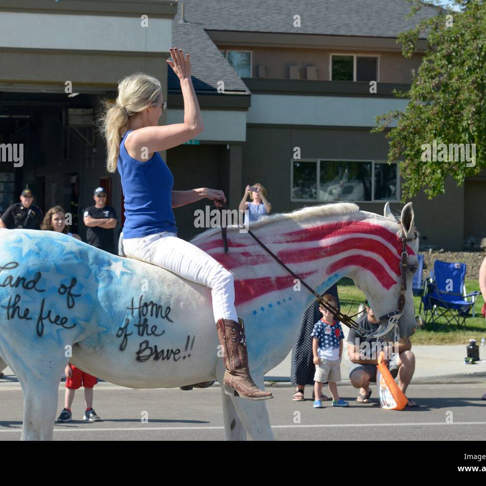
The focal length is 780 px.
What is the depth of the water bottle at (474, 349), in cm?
1213.3
